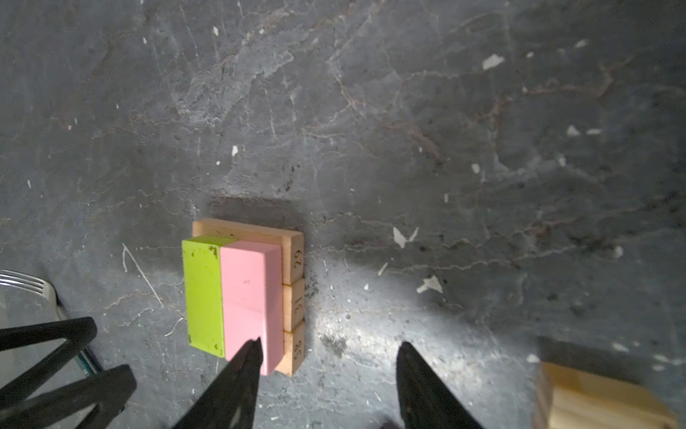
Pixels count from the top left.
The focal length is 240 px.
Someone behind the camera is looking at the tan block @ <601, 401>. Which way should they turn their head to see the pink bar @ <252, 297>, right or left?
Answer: left
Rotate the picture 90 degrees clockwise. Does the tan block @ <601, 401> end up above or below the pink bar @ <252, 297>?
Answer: below
